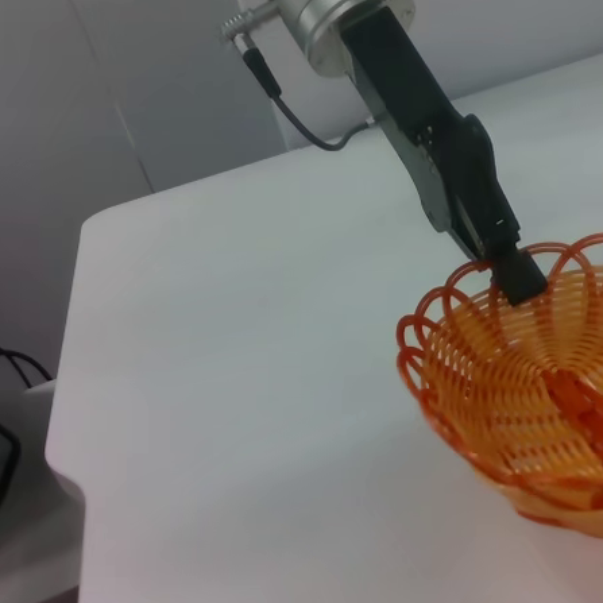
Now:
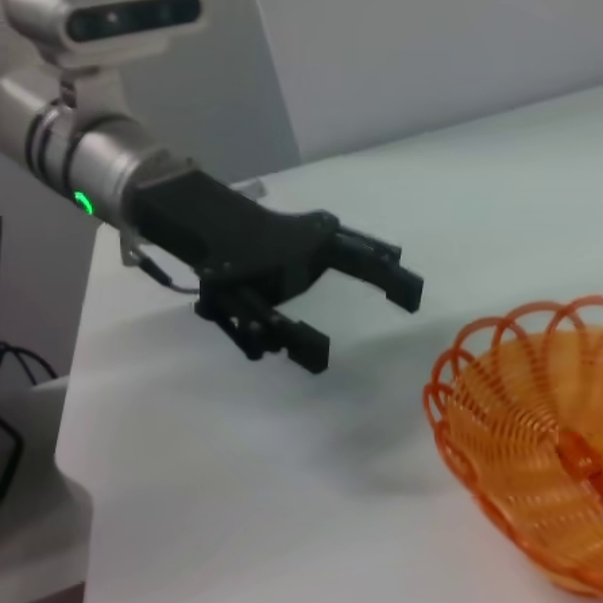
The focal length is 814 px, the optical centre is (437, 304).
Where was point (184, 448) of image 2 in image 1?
[177, 435]
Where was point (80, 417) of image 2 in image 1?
[70, 410]
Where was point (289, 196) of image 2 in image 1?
[276, 181]
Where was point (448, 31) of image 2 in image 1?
[430, 7]
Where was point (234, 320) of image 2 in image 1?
moved
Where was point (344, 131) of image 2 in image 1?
[329, 114]
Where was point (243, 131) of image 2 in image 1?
[228, 122]
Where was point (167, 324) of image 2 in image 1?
[157, 314]
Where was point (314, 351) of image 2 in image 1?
moved
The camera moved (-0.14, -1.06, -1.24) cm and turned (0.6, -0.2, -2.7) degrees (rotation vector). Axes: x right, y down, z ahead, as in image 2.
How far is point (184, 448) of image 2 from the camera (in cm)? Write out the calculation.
In image 1: (177, 435)
Lens distortion: small
Without the rotation = (177, 435) rotated by (-0.6, 0.2, 2.7) degrees = (174, 431)
Disparity in y = 431 - 448 = -17 px
Pixels from centre = 431 - 304 = 127 px
Depth = (focal length * move down - pixels from centre * move ahead) / disparity = (814 * (-1.06) - 127 * (-1.24)) / (-17) = (-862.84 - (-157.48)) / (-17) = -705.36 / (-17) = 41.5 cm
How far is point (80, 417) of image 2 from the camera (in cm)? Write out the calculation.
In image 1: (70, 410)
Lens distortion: small
Without the rotation = (70, 410) rotated by (-0.6, 0.2, 2.7) degrees = (68, 401)
Disparity in y = 401 - 417 = -16 px
Pixels from centre = 401 - 304 = 97 px
Depth = (focal length * move down - pixels from centre * move ahead) / disparity = (814 * (-1.06) - 97 * (-1.24)) / (-16) = (-862.84 - (-120.28)) / (-16) = -742.56 / (-16) = 46.4 cm
